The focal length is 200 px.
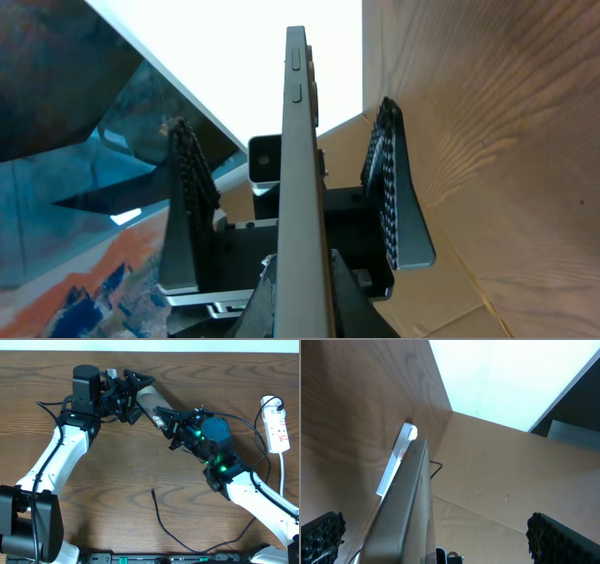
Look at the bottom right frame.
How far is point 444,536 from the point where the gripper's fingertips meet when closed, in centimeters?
85.7

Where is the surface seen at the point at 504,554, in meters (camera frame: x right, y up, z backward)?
(0.216, -0.416, -0.827)

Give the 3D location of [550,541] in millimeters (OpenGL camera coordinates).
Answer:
(41, -37, -85)

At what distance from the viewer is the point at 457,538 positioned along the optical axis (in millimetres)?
873

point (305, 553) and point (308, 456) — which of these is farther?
point (308, 456)

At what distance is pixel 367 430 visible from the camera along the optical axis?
0.39 metres

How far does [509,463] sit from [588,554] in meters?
0.86

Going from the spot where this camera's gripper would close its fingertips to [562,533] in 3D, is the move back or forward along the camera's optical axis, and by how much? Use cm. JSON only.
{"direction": "back", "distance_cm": 1.7}

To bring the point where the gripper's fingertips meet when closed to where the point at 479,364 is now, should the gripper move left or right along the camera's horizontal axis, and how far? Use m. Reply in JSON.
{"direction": "right", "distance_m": 0.084}

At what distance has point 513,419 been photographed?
0.84m

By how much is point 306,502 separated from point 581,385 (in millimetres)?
735

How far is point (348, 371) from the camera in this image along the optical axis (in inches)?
11.68

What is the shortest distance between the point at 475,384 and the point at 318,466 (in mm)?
523

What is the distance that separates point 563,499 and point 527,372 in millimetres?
557

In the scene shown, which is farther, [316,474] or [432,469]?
[432,469]

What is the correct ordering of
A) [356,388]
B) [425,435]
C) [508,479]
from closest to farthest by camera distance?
[356,388] < [425,435] < [508,479]

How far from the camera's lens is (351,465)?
381 mm

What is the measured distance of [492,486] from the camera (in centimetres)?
89.0

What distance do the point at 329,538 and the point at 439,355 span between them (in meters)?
0.57

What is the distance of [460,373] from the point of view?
630 mm

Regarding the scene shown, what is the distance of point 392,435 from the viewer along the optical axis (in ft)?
1.64

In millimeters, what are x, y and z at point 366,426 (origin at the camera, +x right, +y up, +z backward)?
(-165, 50, -385)

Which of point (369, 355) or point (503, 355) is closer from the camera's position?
point (369, 355)

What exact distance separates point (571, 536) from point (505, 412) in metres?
0.76

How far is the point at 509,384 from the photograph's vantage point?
593mm

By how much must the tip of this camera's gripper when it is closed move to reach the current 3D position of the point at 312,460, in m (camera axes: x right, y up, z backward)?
(-0.199, 0.020, -0.193)

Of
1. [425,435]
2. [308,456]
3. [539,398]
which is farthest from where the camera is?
[425,435]
